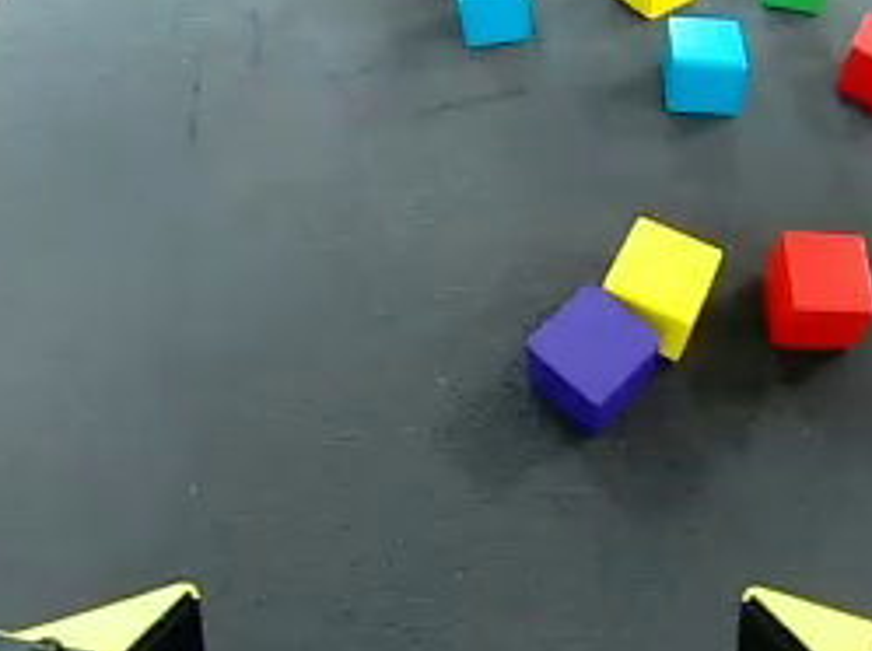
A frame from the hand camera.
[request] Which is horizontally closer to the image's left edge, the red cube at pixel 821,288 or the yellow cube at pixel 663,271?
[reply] The yellow cube.
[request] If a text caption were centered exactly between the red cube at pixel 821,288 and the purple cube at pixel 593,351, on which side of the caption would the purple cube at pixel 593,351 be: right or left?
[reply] Left.
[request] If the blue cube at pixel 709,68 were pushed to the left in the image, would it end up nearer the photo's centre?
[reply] Yes.
